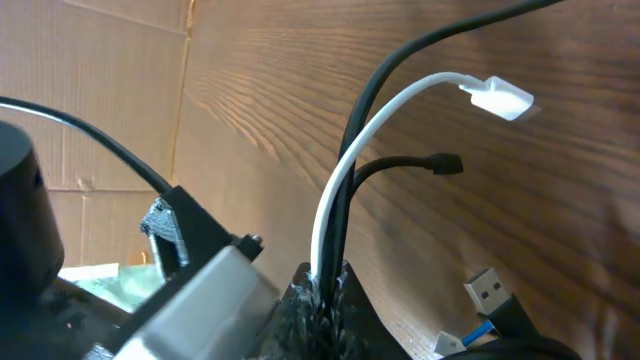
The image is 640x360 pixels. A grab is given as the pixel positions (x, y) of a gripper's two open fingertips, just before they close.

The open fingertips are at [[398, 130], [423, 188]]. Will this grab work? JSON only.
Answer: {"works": false, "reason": "slips"}

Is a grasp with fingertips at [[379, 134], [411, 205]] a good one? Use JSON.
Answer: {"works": true}

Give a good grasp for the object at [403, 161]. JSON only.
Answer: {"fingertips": [[387, 138], [407, 196]]}

